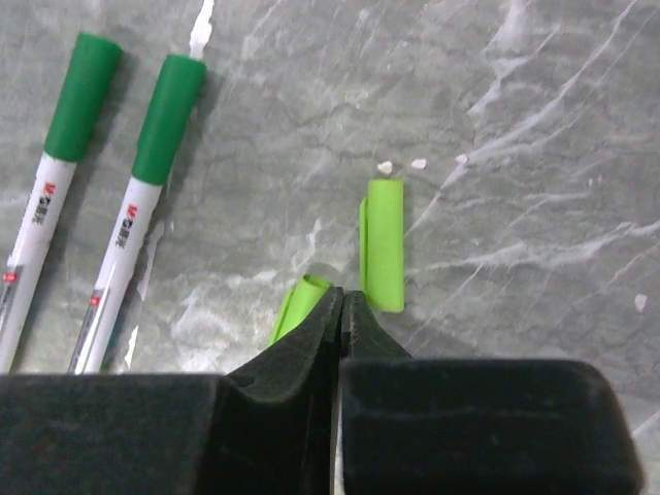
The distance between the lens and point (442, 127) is 138 millimeters.
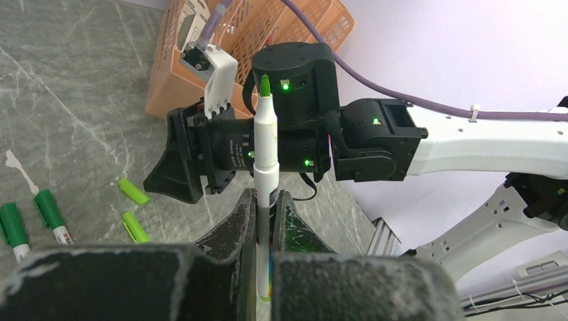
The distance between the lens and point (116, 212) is 331 millimeters.
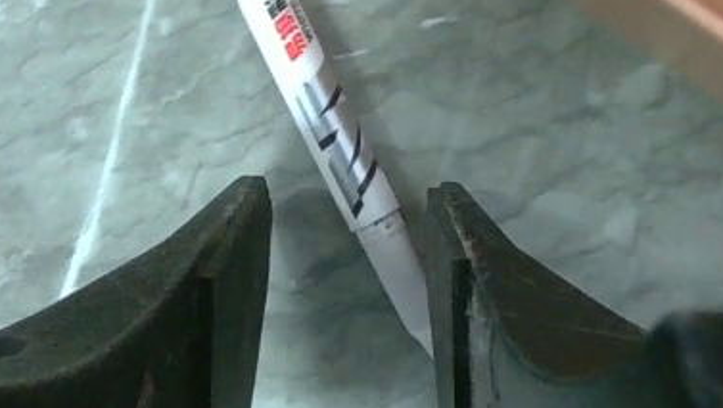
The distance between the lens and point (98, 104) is 163 millimeters.
